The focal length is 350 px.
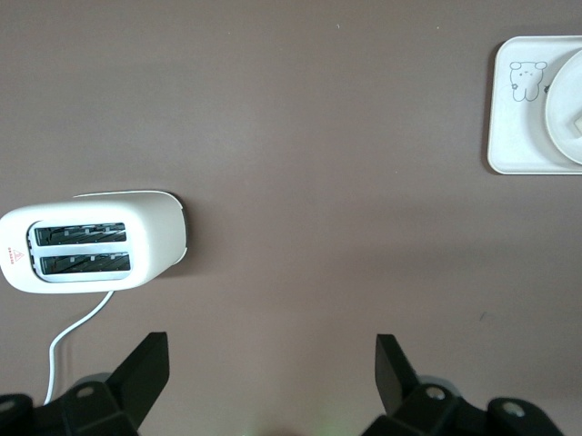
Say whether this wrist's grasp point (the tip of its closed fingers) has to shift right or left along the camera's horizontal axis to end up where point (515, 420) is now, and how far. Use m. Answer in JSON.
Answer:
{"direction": "right", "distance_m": 0.068}

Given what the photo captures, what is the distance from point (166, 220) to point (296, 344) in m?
0.334

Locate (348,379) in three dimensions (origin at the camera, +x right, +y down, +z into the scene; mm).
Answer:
(106, 305, 680)

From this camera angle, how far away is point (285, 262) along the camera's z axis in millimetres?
647

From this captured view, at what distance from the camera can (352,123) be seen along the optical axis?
0.606 m

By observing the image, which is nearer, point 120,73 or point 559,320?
point 120,73

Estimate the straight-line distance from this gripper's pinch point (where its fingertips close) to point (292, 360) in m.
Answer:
0.552

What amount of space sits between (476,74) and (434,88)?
73 mm

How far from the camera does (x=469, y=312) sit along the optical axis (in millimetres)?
653

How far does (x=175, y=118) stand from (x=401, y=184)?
413 millimetres

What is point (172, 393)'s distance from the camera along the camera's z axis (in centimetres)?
69.5

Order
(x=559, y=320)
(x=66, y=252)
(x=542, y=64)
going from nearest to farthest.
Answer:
1. (x=66, y=252)
2. (x=542, y=64)
3. (x=559, y=320)

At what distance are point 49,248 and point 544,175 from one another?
805 millimetres

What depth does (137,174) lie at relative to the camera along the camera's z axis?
2.061ft

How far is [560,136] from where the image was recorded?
0.591m

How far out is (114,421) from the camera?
85 millimetres

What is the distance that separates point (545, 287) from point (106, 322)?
826 millimetres

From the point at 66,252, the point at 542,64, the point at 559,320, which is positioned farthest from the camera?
the point at 559,320

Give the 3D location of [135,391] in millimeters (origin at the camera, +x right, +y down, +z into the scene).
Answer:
(-55, 58, 120)

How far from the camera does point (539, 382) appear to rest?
0.672m

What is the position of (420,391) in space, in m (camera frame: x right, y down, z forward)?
(0.039, 0.052, 0.107)

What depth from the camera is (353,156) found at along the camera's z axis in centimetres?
61.5

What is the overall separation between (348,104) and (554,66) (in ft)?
1.129

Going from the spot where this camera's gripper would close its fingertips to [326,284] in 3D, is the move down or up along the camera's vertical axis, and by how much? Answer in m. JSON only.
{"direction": "down", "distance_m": 0.054}

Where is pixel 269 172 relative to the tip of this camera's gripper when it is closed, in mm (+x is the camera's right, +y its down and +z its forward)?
(-32, -150, 458)

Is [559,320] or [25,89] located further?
[559,320]

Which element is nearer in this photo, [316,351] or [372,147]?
[372,147]
